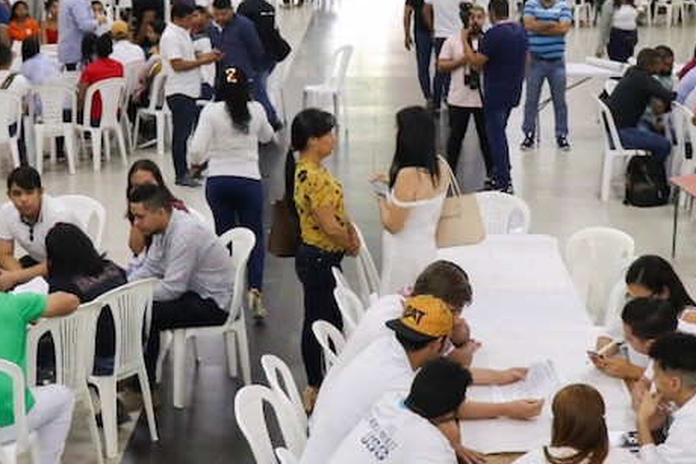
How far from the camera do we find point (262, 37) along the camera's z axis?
11848 mm

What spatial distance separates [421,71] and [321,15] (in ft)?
29.5

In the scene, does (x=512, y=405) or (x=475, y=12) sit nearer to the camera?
(x=512, y=405)

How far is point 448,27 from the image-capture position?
12.6 meters

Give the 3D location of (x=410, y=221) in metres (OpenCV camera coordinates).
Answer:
(0.26, -0.04, 5.82)

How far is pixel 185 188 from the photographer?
1058cm

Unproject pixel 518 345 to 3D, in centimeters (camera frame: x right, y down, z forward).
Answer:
(60, 40, 498)

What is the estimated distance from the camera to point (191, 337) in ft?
21.2

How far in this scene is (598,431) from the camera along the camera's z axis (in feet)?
11.6

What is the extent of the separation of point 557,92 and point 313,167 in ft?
19.6

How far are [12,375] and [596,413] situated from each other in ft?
7.26

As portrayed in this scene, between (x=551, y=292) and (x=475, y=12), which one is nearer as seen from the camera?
(x=551, y=292)

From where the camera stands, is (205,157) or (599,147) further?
(599,147)

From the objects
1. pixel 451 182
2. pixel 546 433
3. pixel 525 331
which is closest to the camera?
pixel 546 433

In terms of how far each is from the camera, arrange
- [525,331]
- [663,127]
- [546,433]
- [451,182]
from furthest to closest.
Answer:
[663,127], [451,182], [525,331], [546,433]

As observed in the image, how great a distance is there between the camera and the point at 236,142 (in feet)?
23.3

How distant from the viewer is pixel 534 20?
434 inches

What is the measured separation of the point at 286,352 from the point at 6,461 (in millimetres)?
2146

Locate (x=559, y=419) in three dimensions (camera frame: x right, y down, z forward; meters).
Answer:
(0.53, 0.47, 3.55)

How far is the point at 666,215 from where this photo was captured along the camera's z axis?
31.2ft

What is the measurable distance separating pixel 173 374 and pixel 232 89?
58.8 inches

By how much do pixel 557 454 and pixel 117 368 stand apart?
2.48 m

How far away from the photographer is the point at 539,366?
15.3 ft
